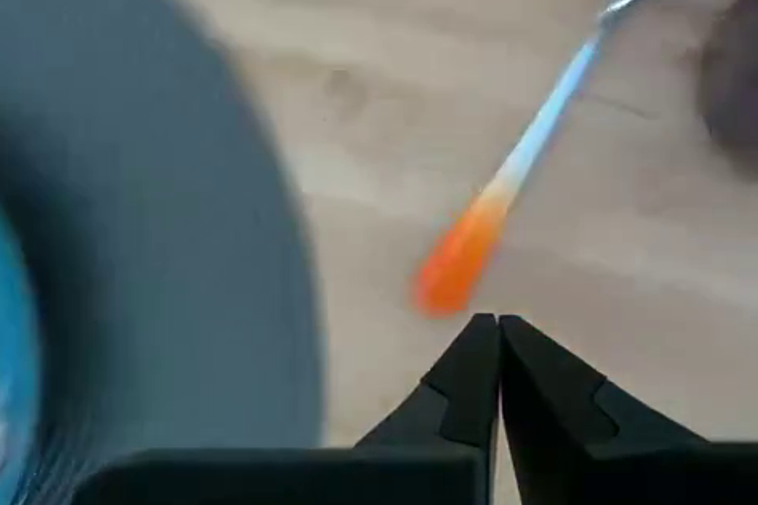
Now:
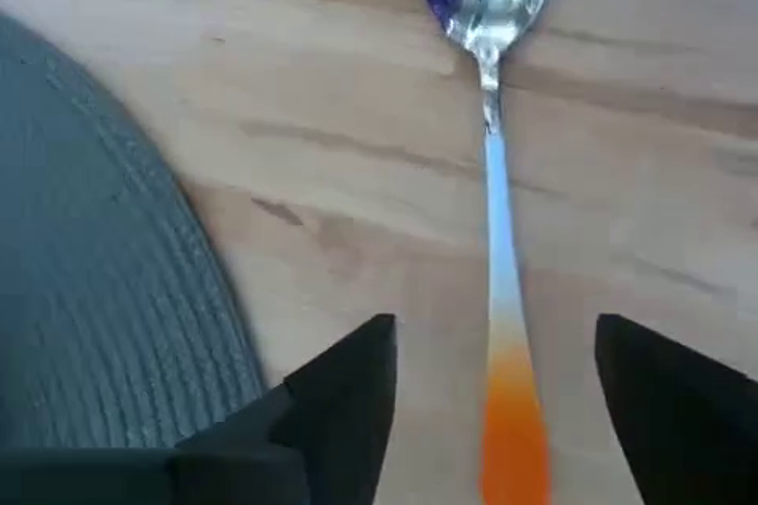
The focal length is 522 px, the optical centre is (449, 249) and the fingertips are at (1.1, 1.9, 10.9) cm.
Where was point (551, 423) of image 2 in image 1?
[498, 252]
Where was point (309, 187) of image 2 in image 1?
[335, 44]
